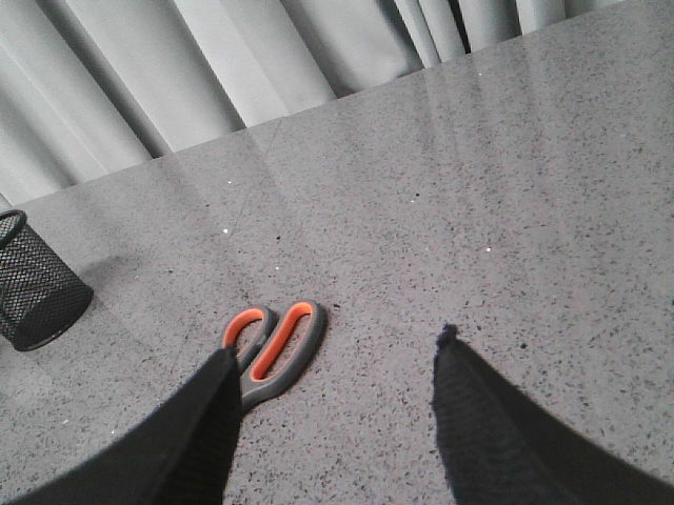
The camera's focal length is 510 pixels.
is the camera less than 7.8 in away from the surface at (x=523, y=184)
No
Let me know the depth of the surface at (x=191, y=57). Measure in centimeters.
About 66.2 cm
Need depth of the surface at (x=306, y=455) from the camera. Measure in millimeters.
About 270 mm
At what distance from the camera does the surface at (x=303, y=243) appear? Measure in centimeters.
About 42.6 cm
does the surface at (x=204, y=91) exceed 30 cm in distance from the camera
Yes
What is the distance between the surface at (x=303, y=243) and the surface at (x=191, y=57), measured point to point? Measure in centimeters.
About 37.0 cm
